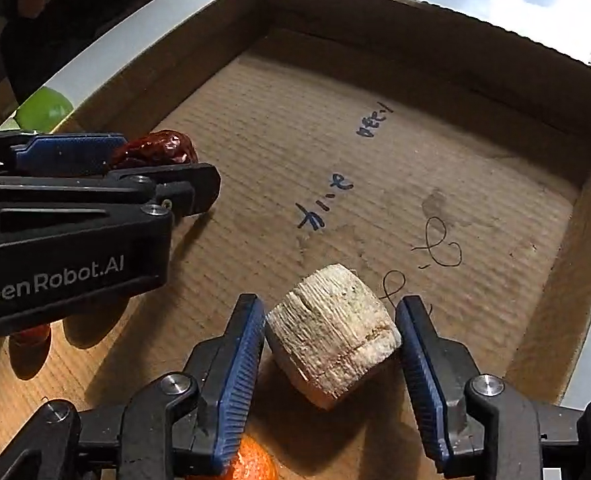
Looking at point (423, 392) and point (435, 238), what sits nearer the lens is point (423, 392).
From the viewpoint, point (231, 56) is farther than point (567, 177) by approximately 7.1 centimetres.
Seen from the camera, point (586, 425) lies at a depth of 6.0 centimetres.
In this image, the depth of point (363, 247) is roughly 14.6 centimetres.
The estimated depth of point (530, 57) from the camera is 14.0 centimetres.
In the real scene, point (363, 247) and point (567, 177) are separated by 9.3 centimetres, point to point.
